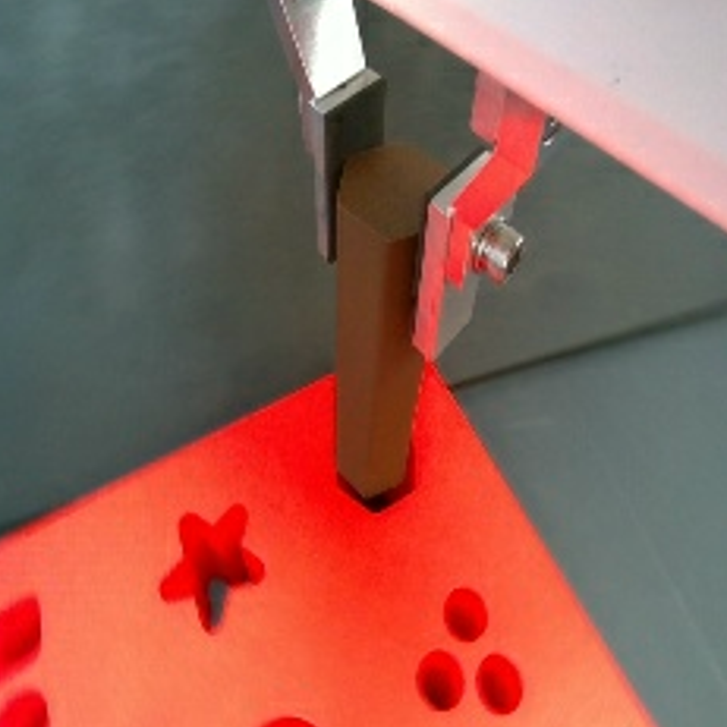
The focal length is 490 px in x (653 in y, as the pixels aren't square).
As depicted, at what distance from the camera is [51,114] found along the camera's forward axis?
8.70 inches

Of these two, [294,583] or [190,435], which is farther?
[190,435]

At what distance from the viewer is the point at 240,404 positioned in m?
0.254

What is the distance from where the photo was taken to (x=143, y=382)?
0.242m

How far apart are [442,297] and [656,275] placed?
0.812ft

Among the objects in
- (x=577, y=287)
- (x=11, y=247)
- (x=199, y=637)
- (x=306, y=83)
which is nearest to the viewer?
(x=306, y=83)

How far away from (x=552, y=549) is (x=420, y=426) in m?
0.088

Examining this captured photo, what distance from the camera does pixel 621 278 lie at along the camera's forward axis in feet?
0.985

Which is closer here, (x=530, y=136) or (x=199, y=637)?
(x=530, y=136)

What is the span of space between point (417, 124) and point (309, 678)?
20.6 cm

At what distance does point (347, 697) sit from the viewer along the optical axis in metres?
0.161

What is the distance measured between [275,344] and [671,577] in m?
0.214

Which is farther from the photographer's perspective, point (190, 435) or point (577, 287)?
point (577, 287)

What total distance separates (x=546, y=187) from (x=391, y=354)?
0.182 metres

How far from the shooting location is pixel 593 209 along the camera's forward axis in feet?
0.953

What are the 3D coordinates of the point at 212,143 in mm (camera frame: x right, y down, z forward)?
(-73, -80, 239)

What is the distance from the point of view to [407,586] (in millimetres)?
180

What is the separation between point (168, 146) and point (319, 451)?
0.432 feet

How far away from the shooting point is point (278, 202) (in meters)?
0.249

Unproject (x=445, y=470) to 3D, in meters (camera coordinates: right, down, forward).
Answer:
(0.034, 0.033, 0.205)

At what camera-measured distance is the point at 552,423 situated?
11.02 inches

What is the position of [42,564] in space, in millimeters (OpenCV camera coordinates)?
(-120, 57, 180)

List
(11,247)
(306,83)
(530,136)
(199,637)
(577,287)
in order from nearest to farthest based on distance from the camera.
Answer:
(530,136) < (306,83) < (199,637) < (11,247) < (577,287)
